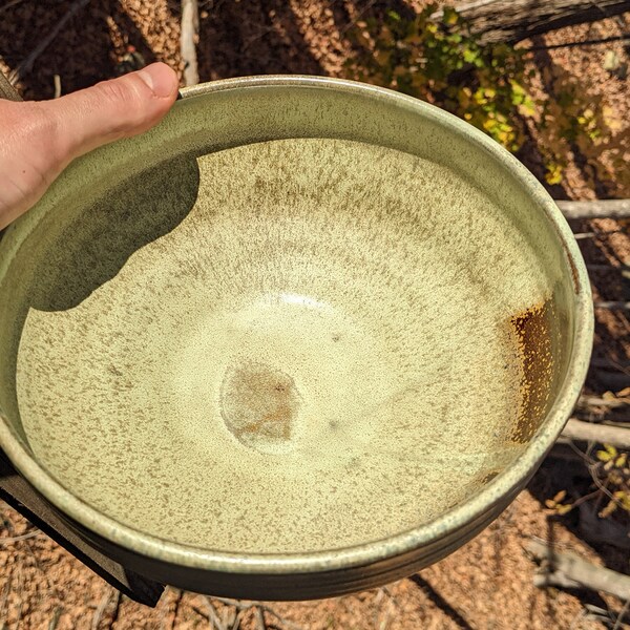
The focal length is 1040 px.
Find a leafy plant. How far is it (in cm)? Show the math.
Position in the image: (468, 81)
Edge pixels: (357, 26), (594, 140)
Span in pixels = sqrt((594 - 357)^2 + (140 - 26)^2) = 263 px
True span ≈ 38.0 cm
Depth = focal length * true span / span in pixels = 1040 * 38.0 / 263 = 150.3 cm
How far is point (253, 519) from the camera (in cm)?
67.2
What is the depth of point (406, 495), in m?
0.682
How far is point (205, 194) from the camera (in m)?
0.795
